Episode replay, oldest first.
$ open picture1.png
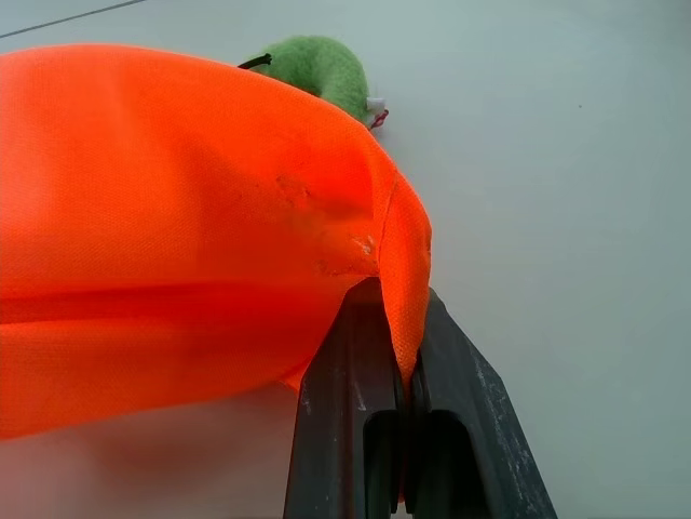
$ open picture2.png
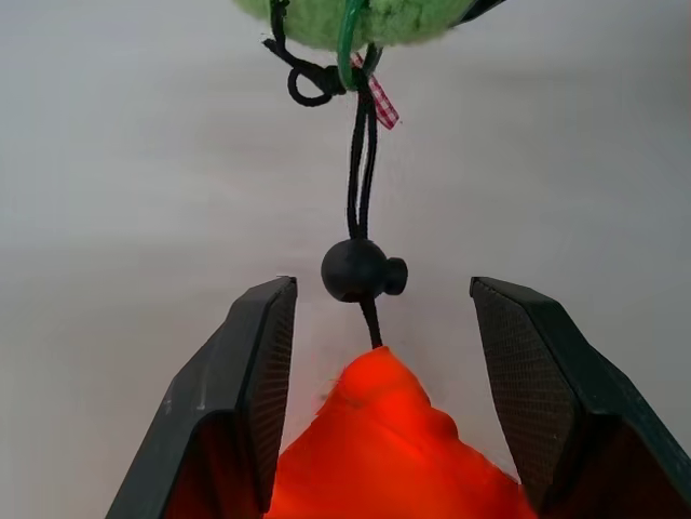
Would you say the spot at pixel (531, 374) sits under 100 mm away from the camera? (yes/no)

yes

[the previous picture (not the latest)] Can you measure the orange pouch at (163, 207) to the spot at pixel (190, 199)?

5 mm

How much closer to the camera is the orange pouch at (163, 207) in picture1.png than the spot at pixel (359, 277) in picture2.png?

31 mm

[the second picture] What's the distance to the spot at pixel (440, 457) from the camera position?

84 mm

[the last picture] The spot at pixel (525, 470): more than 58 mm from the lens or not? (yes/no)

yes

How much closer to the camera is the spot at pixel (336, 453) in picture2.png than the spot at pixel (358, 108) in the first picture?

61 mm

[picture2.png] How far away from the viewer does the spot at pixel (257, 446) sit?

65 mm

